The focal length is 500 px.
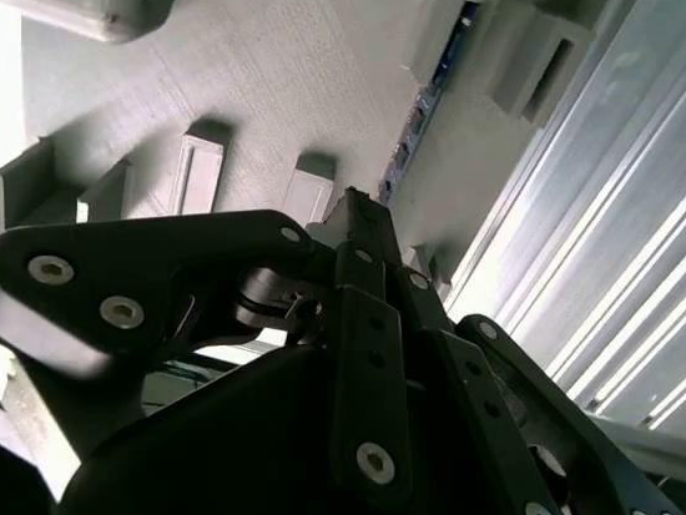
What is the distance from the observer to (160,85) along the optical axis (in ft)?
0.643

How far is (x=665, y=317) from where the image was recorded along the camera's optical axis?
265 millimetres

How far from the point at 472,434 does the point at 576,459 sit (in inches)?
1.28

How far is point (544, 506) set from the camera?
7.2 centimetres

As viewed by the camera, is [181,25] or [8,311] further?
[181,25]

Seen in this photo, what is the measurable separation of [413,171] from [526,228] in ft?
0.210

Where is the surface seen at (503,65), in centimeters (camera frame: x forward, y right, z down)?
(19.2, 6.2, -7.4)

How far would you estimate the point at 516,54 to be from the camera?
0.186 meters

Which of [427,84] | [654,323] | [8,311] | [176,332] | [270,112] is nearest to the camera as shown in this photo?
[8,311]

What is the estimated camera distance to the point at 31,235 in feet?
0.257

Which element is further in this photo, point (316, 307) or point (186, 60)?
point (186, 60)

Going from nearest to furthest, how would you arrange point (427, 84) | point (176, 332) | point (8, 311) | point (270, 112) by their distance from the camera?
point (8, 311) → point (176, 332) → point (427, 84) → point (270, 112)

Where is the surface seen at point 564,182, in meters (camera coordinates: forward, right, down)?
(0.224, 0.099, -0.034)

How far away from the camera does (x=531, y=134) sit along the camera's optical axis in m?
0.209

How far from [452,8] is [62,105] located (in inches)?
6.25

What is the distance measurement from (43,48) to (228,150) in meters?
0.081

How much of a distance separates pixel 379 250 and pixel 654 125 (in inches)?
5.99

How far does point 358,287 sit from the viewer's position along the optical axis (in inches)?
4.33

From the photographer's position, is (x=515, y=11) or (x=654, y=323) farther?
(x=654, y=323)

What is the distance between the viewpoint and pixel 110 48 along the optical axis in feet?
0.616

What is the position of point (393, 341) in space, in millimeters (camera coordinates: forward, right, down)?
(95, 10, 16)

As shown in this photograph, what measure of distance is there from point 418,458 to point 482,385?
0.068 feet

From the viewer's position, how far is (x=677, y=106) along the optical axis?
20.7 centimetres
